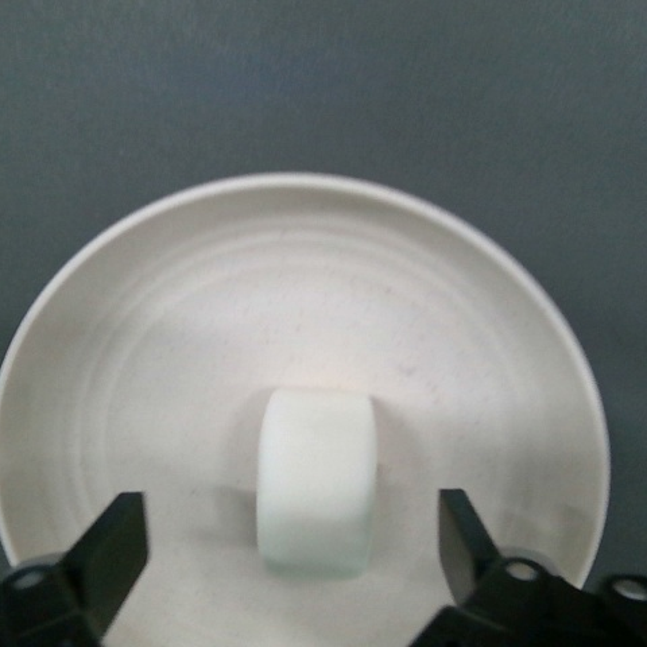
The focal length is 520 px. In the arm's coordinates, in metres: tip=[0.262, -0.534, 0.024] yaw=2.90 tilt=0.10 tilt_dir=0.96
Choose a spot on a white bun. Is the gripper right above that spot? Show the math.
White bun: at (316, 475)
Going straight down, the gripper lands at: (297, 512)
Gap right in the picture ~ 0.006 m
Gap up in the picture ~ 0.013 m
Picture right, in the arm's axes = (cos(yaw), sin(yaw)) = (cos(2.90), sin(2.90)) = (-0.971, 0.239)
Picture up, in the arm's axes = (-sin(yaw), cos(yaw)) = (-0.239, -0.971)
Move = gap right * picture right + gap up * picture up = 0.006 * (-0.971, 0.239) + 0.013 * (-0.239, -0.971) = (-0.009, -0.011) m
Goal = tip + move = (0.262, -0.534) + (-0.009, -0.011) = (0.253, -0.545) m
Distance to move = sqrt((-0.009)**2 + (-0.011)**2) = 0.014 m
Lined up (within 0.02 m)? 0.014 < 0.02, so yes
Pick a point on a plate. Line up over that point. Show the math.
Plate: at (95, 310)
Going straight down, the gripper lands at: (297, 512)
Gap right in the picture ~ -0.065 m
Gap up in the picture ~ 0.067 m
Picture right, in the arm's axes = (cos(yaw), sin(yaw)) = (cos(2.90), sin(2.90)) = (-0.971, 0.239)
Picture up, in the arm's axes = (-sin(yaw), cos(yaw)) = (-0.239, -0.971)
Move = gap right * picture right + gap up * picture up = -0.065 * (-0.971, 0.239) + 0.067 * (-0.239, -0.971) = (0.047, -0.081) m
Goal = tip + move = (0.262, -0.534) + (0.047, -0.081) = (0.309, -0.615) m
Distance to move = sqrt(0.047**2 + (-0.081)**2) = 0.094 m
Lined up before the move (within 0.02 m)? 0.094 >= 0.02, so no
